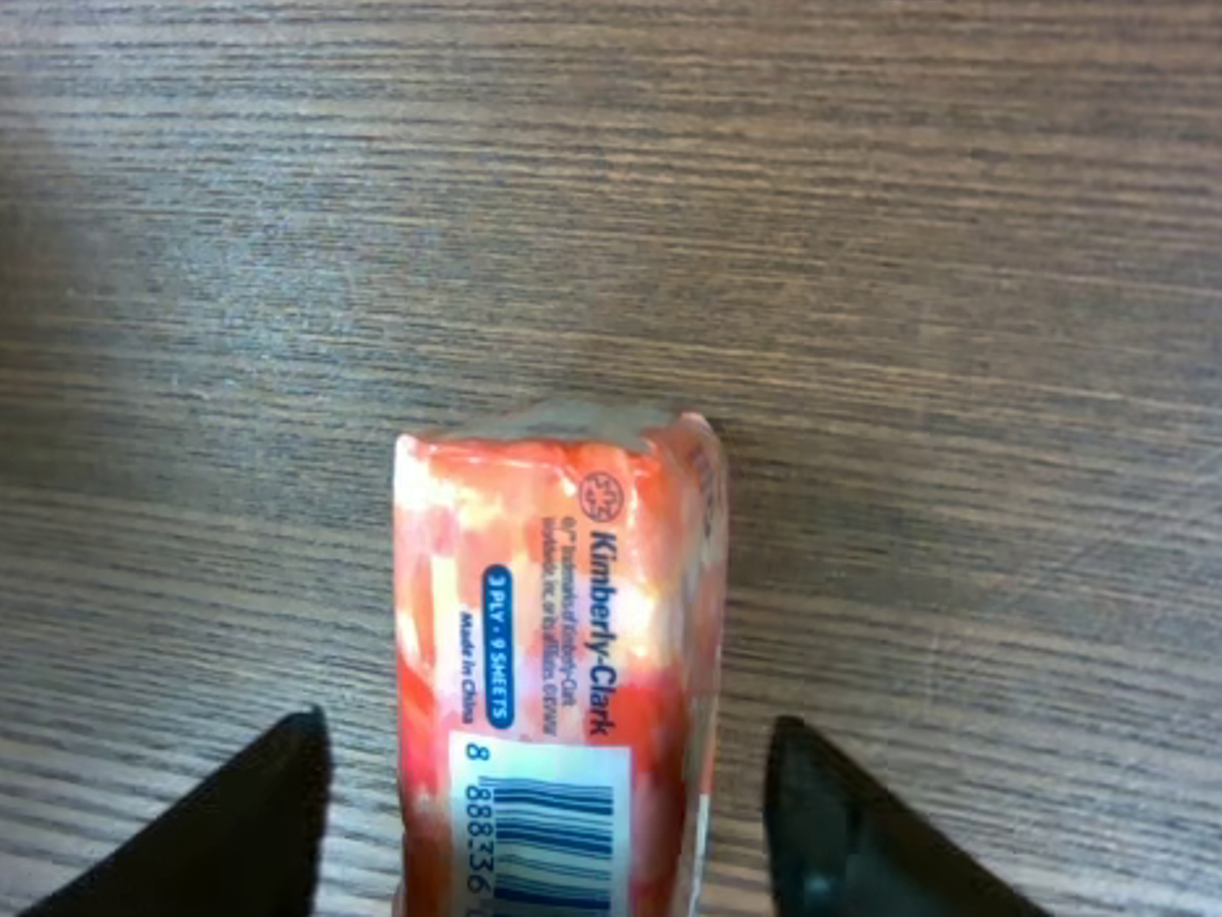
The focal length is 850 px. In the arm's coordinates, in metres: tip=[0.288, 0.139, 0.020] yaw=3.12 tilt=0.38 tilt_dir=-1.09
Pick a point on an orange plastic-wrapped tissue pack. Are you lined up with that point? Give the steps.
Orange plastic-wrapped tissue pack: at (554, 604)
Where the gripper would land: (543, 755)
Error right in the picture ≈ 0.005 m
Error up in the picture ≈ 0.024 m
Picture right, in the arm's axes = (cos(yaw), sin(yaw)) = (cos(3.12), sin(3.12)) = (-1.000, 0.022)
Picture up, in the arm's axes = (-sin(yaw), cos(yaw)) = (-0.022, -1.000)
Move = error right × picture right + error up × picture up = 0.005 × (-1.000, 0.022) + 0.024 × (-0.022, -1.000) = (-0.006, -0.024) m
Goal = tip + move = (0.288, 0.139) + (-0.006, -0.024) = (0.282, 0.115) m
Distance to move = √((-0.006)² + (-0.024)²) = 0.025 m
Lined up (within 0.02 m)? 0.025 ≥ 0.02, so no
